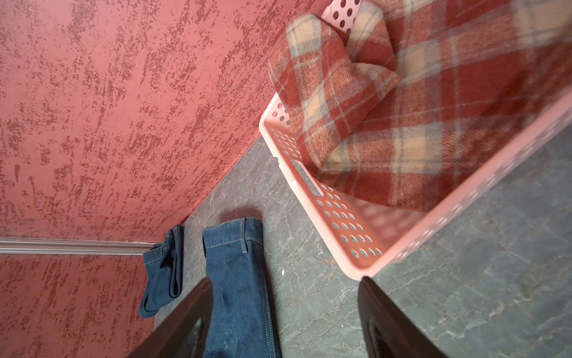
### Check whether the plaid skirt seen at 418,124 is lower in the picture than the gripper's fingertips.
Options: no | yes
no

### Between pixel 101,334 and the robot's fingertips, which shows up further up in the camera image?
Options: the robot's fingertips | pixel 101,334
the robot's fingertips

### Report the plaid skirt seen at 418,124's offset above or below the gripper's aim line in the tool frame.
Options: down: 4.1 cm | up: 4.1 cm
up: 4.1 cm

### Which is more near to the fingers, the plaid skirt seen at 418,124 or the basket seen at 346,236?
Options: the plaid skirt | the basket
the basket

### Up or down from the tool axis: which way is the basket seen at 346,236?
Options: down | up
down

